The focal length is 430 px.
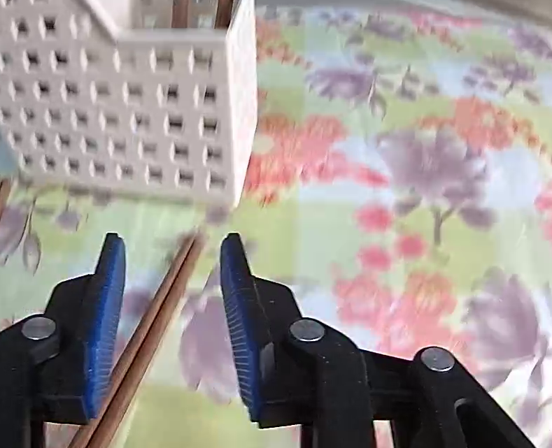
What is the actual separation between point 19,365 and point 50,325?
0.49 inches

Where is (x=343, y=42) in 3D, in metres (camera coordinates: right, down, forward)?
(0.068, -0.160, 0.367)

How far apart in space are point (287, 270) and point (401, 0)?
523 mm

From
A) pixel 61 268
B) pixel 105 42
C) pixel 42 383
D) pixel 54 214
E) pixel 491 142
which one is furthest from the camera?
pixel 491 142

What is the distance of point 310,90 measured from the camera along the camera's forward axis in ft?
1.041

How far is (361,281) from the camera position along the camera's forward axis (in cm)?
21.4

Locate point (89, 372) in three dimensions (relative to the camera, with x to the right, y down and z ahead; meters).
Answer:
(-0.031, 0.028, 0.070)

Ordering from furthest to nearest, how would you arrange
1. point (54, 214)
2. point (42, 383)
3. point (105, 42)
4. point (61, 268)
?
point (54, 214), point (61, 268), point (105, 42), point (42, 383)

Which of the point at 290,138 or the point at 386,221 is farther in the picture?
the point at 290,138

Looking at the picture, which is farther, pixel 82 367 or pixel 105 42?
pixel 105 42

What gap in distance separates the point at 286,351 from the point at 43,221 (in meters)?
0.202

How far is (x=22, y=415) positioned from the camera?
5.4cm

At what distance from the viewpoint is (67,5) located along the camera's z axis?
0.472 ft

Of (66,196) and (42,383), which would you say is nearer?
(42,383)

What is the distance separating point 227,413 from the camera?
0.560 feet

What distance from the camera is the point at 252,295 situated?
97 mm

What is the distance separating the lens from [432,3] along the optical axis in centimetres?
54.3

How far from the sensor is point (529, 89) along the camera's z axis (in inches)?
12.93

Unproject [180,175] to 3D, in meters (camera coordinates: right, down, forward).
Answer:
(-0.050, -0.025, 0.220)

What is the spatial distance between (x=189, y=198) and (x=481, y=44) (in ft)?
1.108

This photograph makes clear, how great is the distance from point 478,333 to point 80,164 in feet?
0.755

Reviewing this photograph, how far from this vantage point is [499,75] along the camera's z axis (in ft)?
1.113

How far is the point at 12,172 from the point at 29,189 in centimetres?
2.6
